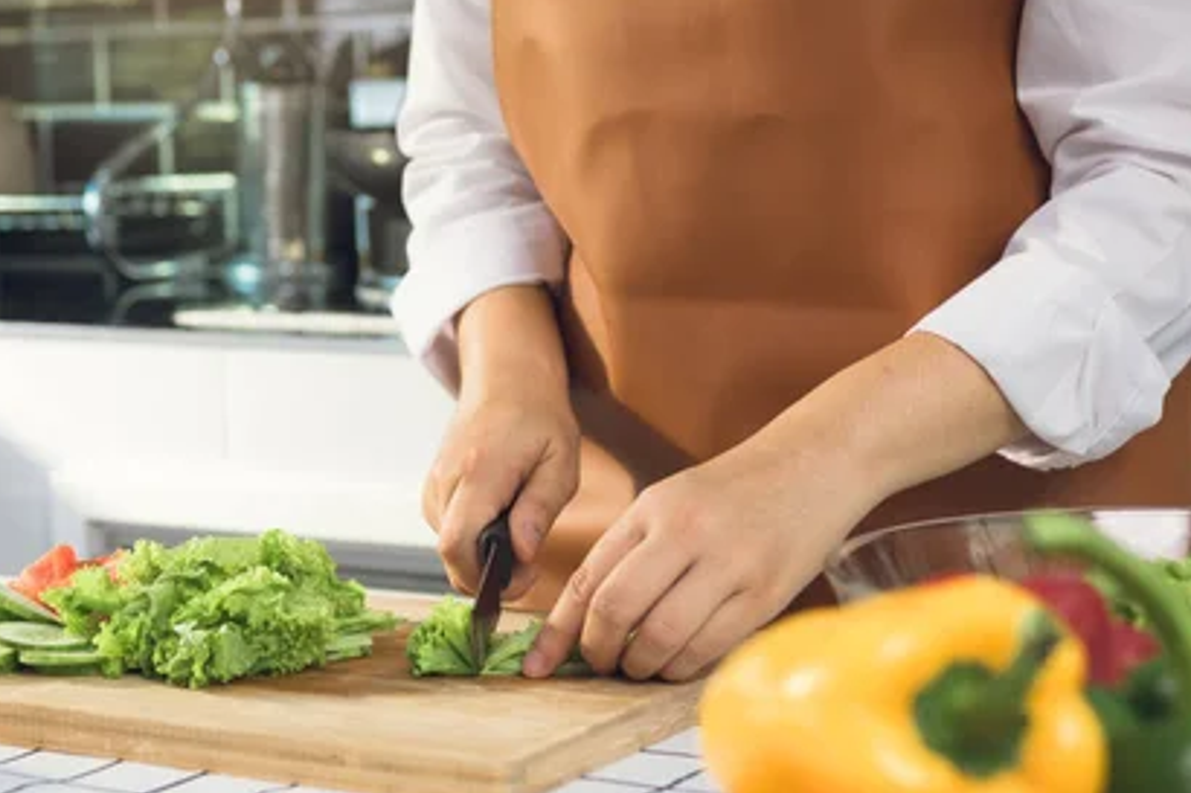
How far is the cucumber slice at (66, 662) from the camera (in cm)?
131.1
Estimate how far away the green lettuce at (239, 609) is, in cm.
131.1
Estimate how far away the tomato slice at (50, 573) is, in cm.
147.2
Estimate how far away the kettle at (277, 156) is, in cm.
285.9
